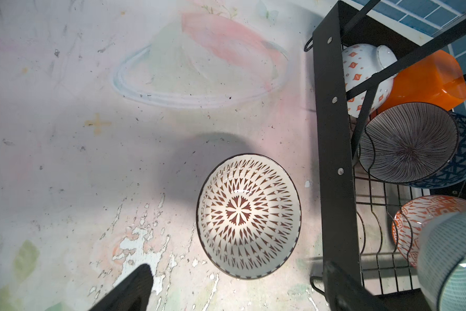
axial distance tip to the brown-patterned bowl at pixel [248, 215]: 11 centimetres.
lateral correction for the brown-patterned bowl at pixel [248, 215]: Right.
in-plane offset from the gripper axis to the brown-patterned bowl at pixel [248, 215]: 2 centimetres to the right; 6 centimetres down.
